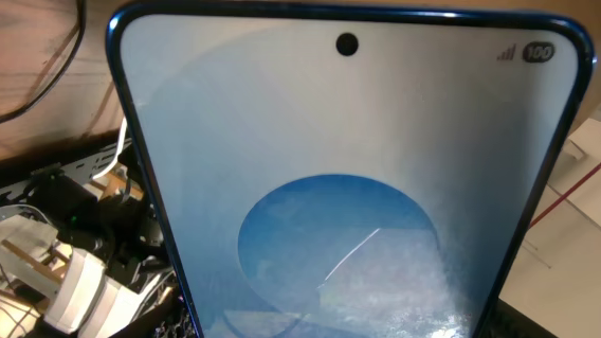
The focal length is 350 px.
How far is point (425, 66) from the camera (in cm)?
6.0
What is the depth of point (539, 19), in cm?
5.5
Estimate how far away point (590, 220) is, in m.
2.78
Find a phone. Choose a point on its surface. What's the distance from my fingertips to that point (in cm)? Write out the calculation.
Where the fingertips would meet: pixel (334, 313), depth ≈ 9.5 cm
Phone: pixel (348, 130), depth ≈ 6.6 cm
Ahead = object depth - fingertip depth = 6.6 - 9.5 = -2.9 cm
Right of the fingertips ≈ 0.3 cm
Down from the fingertips ≈ -4.5 cm
Total distance = √(ahead² + right² + down²) = √((-2.9)² + 0.3² + (-4.5)²) = 5.4 cm
